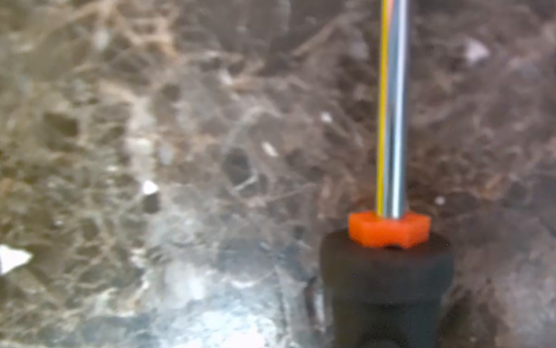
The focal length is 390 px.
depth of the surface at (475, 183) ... 2.8 inches
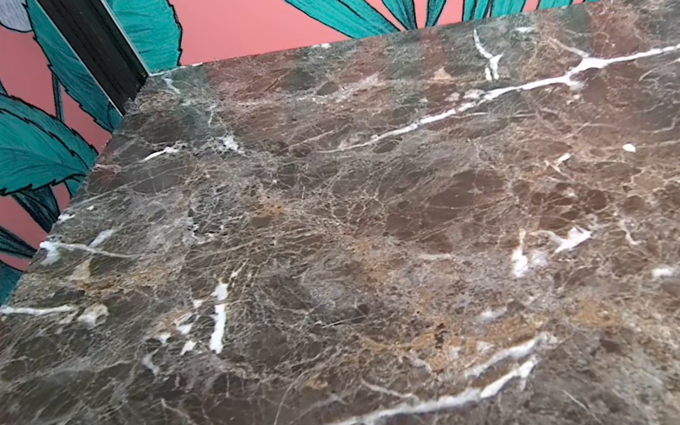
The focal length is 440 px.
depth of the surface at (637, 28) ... 11.3 inches
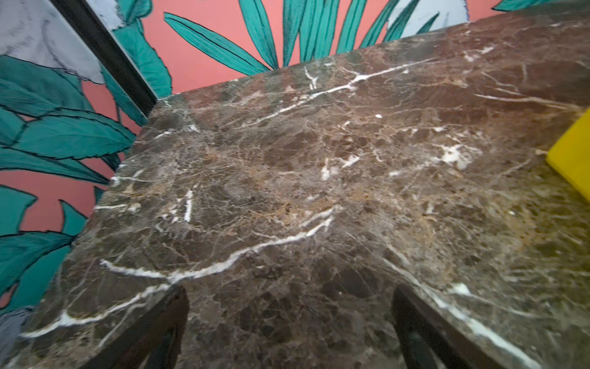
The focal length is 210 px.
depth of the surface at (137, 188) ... 9.9 inches
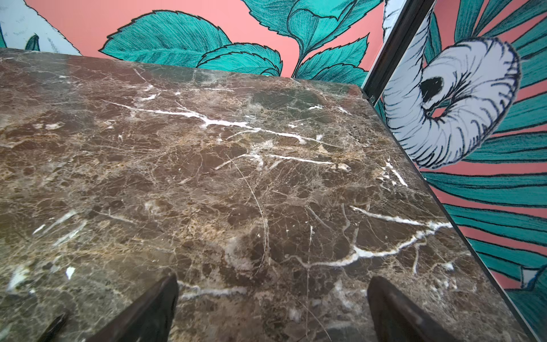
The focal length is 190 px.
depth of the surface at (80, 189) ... 7.0 inches
